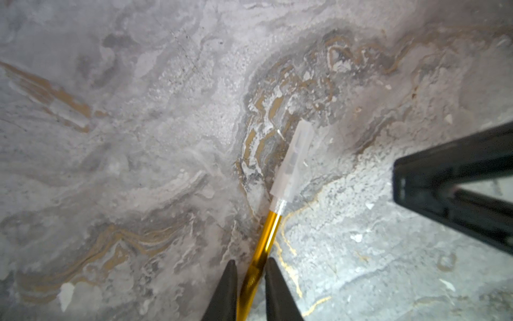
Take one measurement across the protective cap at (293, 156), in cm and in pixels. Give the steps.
Physical span ≈ 4.4 cm
Edges: (280, 198), (306, 121)
Span in pixels = √((306 − 280)² + (198 − 121)²) = 81 px
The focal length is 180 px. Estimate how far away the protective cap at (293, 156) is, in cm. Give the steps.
Depth = focal length × physical span ÷ span in pixels = 180 × 4.4 ÷ 81 = 9.8 cm
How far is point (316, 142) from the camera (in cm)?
10.4
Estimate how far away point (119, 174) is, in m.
0.092
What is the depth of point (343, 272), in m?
0.104
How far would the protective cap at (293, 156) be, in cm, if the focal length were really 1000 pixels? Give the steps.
Depth = focal length × physical span ÷ span in pixels = 1000 × 4.4 ÷ 81 = 54.3 cm
